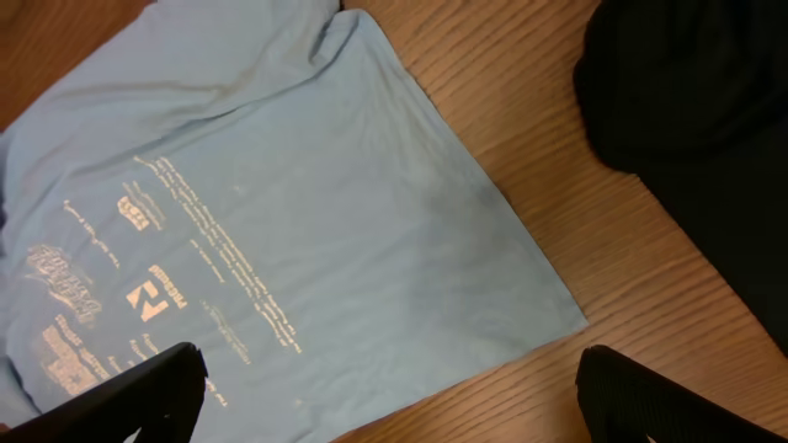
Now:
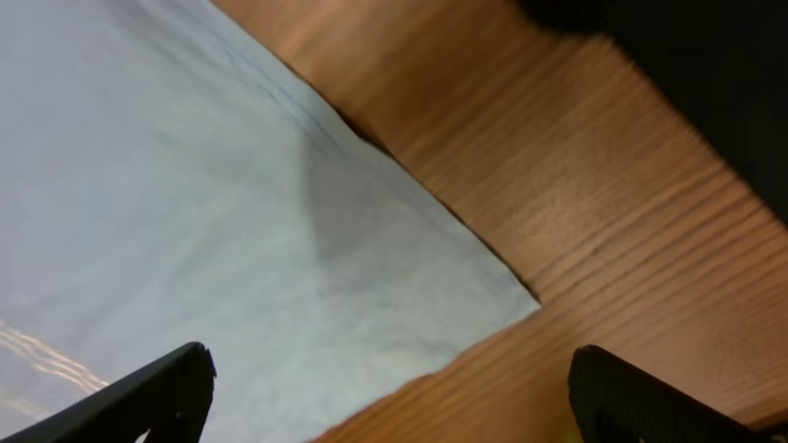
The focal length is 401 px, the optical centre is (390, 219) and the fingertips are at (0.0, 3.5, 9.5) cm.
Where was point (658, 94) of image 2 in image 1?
[662, 208]
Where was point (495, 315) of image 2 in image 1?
[558, 326]
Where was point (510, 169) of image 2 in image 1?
[579, 234]
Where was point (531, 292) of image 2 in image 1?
[583, 313]
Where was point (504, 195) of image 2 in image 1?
[573, 248]
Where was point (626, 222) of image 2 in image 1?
[643, 278]
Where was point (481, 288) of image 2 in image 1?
[551, 304]
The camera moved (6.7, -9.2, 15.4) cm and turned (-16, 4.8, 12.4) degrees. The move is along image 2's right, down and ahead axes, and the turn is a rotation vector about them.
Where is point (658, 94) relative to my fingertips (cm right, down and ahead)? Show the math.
In image 1: (662, 208)
Lens distortion: small
Without the rotation = (662, 208) rotated by (16, -4.8, -12.4) degrees = (611, 39)
Disparity in y = 39 − 94 = -55 px
Pixels from centre = 39 − 219 = -180 px
Depth = (focal length × move down − pixels from centre × move ahead) / disparity = (401 × (-9.2) − (-180) × 15.4) / (-55) = (-3689.2 − (-2772)) / (-55) = -917.2 / (-55) = 16.7 cm
Right of the camera ≈ 11.3 cm
Down from the camera ≈ -5.3 cm
Offset = (right, down, depth) − fingertips = (11.3, -5.3, 16.7) − (0.0, 3.5, 9.5) = (11.3, -8.8, 7.2) cm
Would closing now pinch that exact spot? no
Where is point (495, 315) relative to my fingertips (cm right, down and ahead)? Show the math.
In image 1: (558, 326)
Lens distortion: small
Without the rotation = (558, 326) rotated by (16, -4.8, -12.4) degrees = (523, 178)
Disparity in y = 178 − 315 = -137 px
Pixels from centre = 178 − 219 = -41 px
Depth = (focal length × move down − pixels from centre × move ahead) / disparity = (401 × (-9.2) − (-41) × 15.4) / (-137) = (-3689.2 − (-631.4)) / (-137) = -3057.8 / (-137) = 22.3 cm
Right of the camera = (x − centre x) × depth / focal length = (495 − 390) × 22.3 / 401 = 5.8 cm
Down from the camera = (y − centre y) × depth / focal length = (315 − 219) × 22.3 / 401 = 5.3 cm
Offset = (right, down, depth) − fingertips = (5.8, 5.3, 22.3) − (0.0, 3.5, 9.5) = (5.8, 1.8, 12.8) cm
Would closing now pinch that exact spot? no
